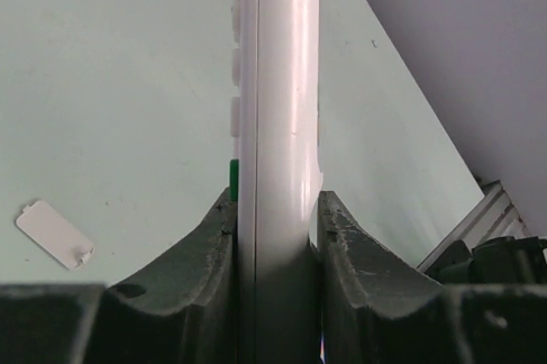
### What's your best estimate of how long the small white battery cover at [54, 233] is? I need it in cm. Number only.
6.5

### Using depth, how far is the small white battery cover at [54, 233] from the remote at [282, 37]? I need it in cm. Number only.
34.7

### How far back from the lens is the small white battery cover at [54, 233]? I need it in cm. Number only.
38.1

